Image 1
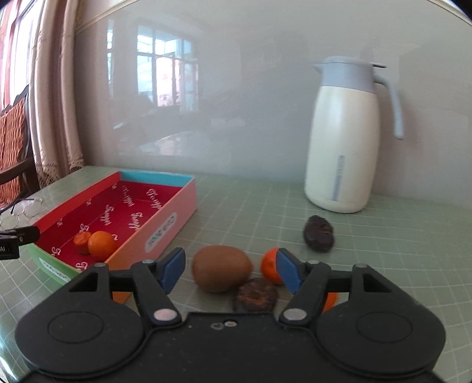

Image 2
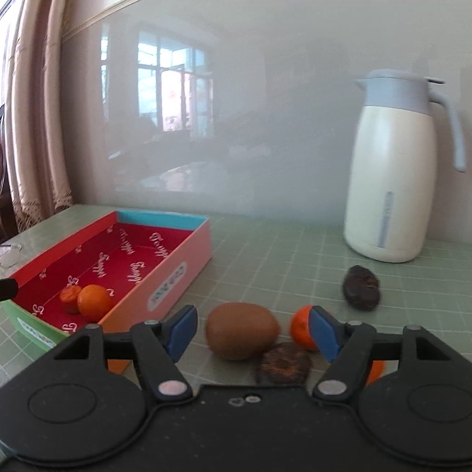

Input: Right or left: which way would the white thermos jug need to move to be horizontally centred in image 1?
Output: left
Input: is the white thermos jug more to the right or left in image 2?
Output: right
